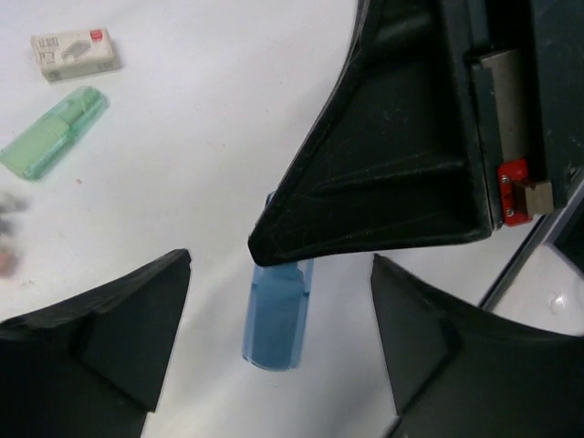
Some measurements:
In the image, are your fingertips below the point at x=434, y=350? no
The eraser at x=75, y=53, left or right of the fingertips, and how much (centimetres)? left 16.2 cm
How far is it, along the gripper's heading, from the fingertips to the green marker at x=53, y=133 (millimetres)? roughly 125 mm
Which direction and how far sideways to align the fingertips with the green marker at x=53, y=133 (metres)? left 0.165 m
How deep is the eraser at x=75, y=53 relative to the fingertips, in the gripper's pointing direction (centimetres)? roughly 19.0 cm
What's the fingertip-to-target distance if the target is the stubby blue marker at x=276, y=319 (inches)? roughly 0.9 in
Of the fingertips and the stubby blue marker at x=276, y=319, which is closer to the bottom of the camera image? the stubby blue marker at x=276, y=319
